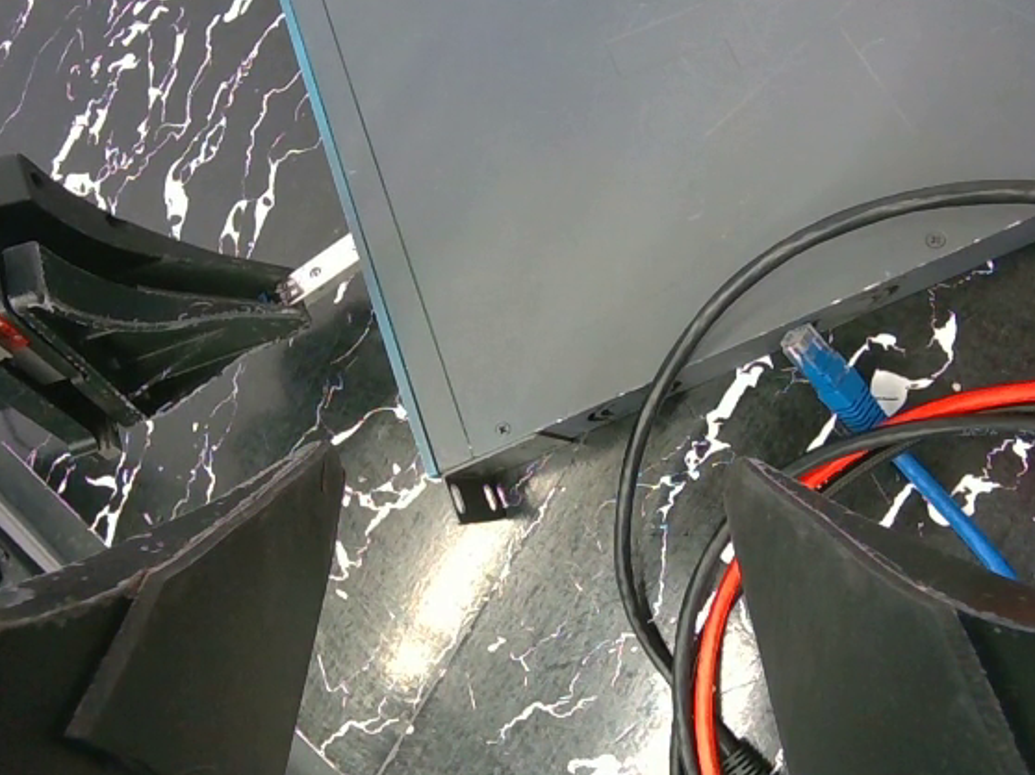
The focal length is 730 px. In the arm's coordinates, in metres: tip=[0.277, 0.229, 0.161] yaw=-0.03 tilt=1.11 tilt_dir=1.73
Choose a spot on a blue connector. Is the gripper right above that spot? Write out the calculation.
Blue connector: pixel (837, 382)
Where the gripper would land: (660, 501)
Offset right in the picture ≈ 0.067 m
Offset up in the picture ≈ 0.035 m
Picture right, in the arm's axes = (cos(yaw), sin(yaw)) = (cos(-0.03), sin(-0.03)) = (1.000, -0.030)
Picture up, in the arm's axes = (-sin(yaw), cos(yaw)) = (0.030, 1.000)
Move = offset right × picture right + offset up × picture up = 0.067 × (1.000, -0.030) + 0.035 × (0.030, 1.000) = (0.068, 0.033) m
Goal = tip + move = (0.277, 0.229) + (0.068, 0.033) = (0.345, 0.262) m
Length of the move = √(0.068² + 0.033²) = 0.076 m
Lined up (within 0.02 m)? 0.076 ≥ 0.02, so no
